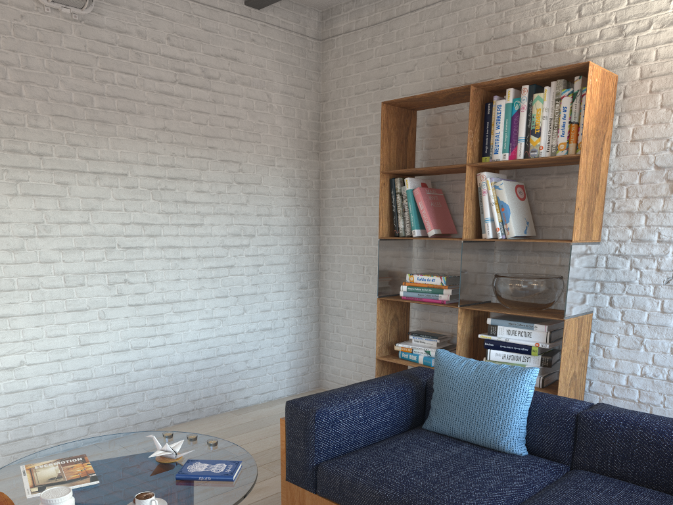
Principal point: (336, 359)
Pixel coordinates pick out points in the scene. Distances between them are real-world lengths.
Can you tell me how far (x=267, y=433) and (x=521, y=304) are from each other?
1880 mm

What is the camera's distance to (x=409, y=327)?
14.1 ft

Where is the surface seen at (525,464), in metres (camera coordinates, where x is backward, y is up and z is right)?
(-2.43, -0.45, 0.80)

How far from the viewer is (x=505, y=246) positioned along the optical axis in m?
3.65

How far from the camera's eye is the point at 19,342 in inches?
130

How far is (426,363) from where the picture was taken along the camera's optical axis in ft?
12.4

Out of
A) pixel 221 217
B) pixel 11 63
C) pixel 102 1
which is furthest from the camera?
pixel 221 217

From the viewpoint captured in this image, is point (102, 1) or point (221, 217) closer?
point (102, 1)

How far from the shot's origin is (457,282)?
146 inches

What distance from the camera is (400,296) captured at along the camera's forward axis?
4041mm

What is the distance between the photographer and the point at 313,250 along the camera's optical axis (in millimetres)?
4797

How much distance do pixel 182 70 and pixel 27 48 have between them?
3.09ft

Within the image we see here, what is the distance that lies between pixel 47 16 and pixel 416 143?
234 centimetres

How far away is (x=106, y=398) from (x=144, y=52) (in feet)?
7.16

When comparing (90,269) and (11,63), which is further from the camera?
(90,269)

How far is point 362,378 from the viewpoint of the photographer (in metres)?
4.73

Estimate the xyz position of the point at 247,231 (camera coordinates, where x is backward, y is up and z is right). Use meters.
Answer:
(-4.30, 0.96, -0.67)

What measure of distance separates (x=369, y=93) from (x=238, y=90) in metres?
0.96

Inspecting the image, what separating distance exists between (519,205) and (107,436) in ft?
8.42

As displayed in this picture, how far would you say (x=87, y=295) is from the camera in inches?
140

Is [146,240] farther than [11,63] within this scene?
Yes

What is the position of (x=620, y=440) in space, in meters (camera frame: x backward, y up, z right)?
(-2.32, -0.33, 1.15)

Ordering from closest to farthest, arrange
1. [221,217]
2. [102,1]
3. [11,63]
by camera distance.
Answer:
1. [11,63]
2. [102,1]
3. [221,217]
